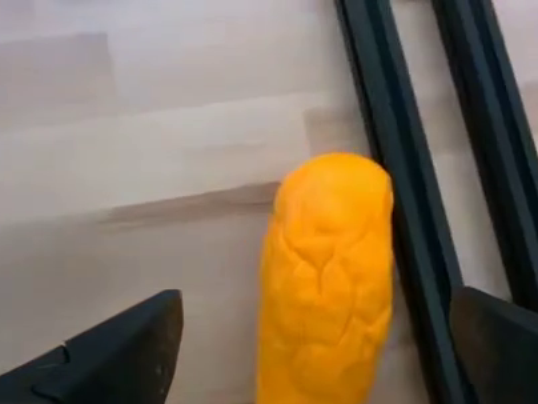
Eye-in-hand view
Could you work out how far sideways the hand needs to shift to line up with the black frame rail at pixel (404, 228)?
right by 1.7 inches
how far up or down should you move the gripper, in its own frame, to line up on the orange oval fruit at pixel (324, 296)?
down by 0.8 inches
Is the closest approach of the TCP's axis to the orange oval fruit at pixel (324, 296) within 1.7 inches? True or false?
true
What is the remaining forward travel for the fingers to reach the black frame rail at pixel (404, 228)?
3.7 inches
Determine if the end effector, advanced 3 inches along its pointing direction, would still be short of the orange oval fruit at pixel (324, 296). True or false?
false
